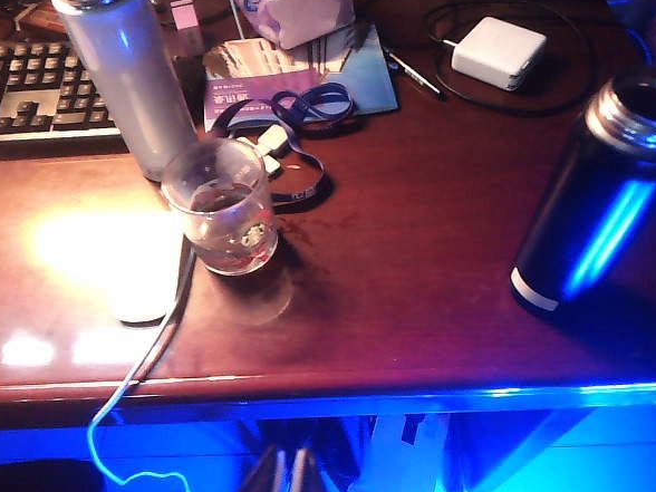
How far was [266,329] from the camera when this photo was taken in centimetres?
41.5

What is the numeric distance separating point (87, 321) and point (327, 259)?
8.16 inches

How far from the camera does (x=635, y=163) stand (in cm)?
26.4

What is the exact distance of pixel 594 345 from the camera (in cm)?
39.1

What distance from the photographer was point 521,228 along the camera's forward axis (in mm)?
458

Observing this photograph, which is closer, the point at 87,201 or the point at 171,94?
the point at 171,94

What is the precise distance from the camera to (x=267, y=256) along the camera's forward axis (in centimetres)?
44.5

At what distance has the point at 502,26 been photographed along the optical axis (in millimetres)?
586

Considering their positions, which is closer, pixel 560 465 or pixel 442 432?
pixel 442 432

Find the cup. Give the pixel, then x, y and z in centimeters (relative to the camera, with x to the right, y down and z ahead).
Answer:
(221, 206), at (-8.4, -3.1, 40.1)

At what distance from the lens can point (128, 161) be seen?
0.533 meters

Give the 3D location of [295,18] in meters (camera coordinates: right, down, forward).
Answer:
(-0.037, -0.256, 0.576)

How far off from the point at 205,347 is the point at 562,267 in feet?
0.908

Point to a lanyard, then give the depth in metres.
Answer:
[297, 106], 0.549 metres

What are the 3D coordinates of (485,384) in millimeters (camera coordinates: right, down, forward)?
(119, 105, 380)

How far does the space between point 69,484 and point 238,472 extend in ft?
2.045

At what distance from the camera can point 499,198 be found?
18.87 inches

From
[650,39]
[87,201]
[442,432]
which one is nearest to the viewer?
[87,201]

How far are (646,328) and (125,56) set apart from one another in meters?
0.459
